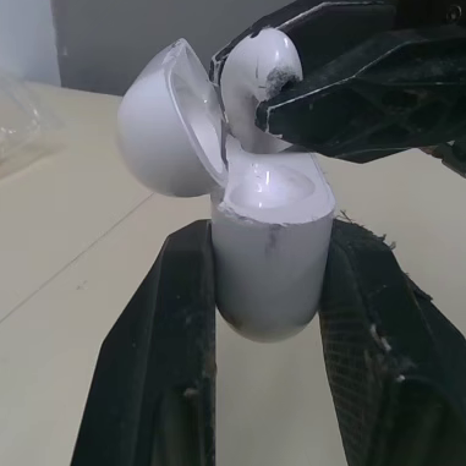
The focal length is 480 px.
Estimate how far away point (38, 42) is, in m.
0.807
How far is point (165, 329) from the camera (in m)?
0.064
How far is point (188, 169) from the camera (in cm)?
7.7
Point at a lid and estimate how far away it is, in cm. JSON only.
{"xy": [171, 119], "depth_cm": 7.5}
